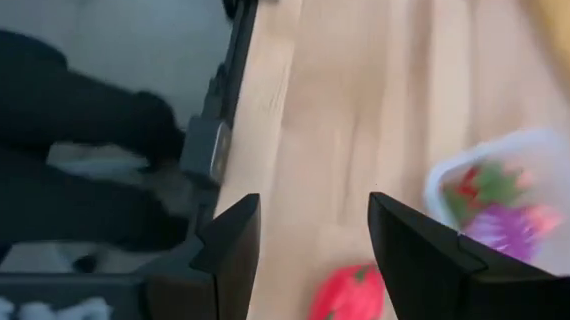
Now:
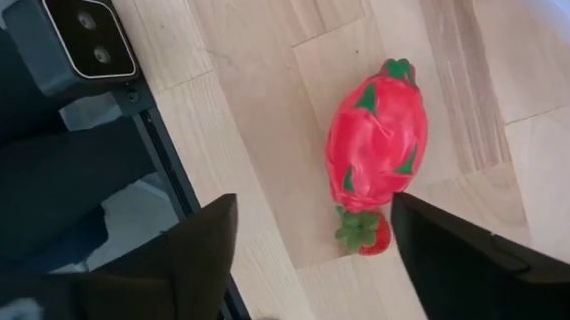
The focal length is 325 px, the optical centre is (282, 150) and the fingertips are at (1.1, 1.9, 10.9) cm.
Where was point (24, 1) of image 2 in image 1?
[205, 119]
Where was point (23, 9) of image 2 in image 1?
[201, 122]
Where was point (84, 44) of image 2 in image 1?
[218, 156]
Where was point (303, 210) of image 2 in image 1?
out of view
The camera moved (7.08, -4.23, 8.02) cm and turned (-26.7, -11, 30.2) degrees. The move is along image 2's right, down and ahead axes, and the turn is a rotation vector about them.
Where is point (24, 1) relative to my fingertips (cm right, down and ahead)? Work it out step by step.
Same point in image 1: (205, 119)
Lens distortion: small
Without the rotation = (205, 119) rotated by (26.7, 11, -30.2) degrees = (213, -8)
Parallax in x = 213 - 24 = 189 px
Pixels from centre = 213 - 282 = -69 px
Depth = (focal length · move right - pixels from centre · move ahead) / parallax = (325 · 7.08 - (-69) · 8.02) / 189 = (2301 - (-553.38)) / 189 = 2854.38 / 189 = 15.1 cm
Right of the camera = (x - centre x) · depth / focal length = (24 - 282) · 15.1 / 325 = -12.0 cm
Down from the camera = (y - centre y) · depth / focal length = (1 - 150) · 15.1 / 325 = -6.9 cm
From the fingertips = (right, down, depth) - fingertips = (-12.0, -6.9, 15.1) - (1.1, 1.9, 10.9) = (-13.1, -8.8, 4.2) cm
Between the fingers? no
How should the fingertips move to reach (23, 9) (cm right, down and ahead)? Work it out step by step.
Same point in image 1: (201, 122)
Lens distortion: small
Without the rotation = (201, 122) rotated by (26.7, 11, -30.2) degrees = (212, -2)
Parallax in x = 212 - 23 = 189 px
Pixels from centre = 212 - 282 = -70 px
Depth = (focal length · move right - pixels from centre · move ahead) / parallax = (325 · 7.08 - (-70) · 8.02) / 189 = (2301 - (-561.4)) / 189 = 2862.4 / 189 = 15.1 cm
Right of the camera ≈ -12.2 cm
Down from the camera ≈ -6.7 cm
From the fingertips = (right, down, depth) - fingertips = (-12.2, -6.7, 15.1) - (1.1, 1.9, 10.9) = (-13.3, -8.6, 4.2) cm
Between the fingers? no
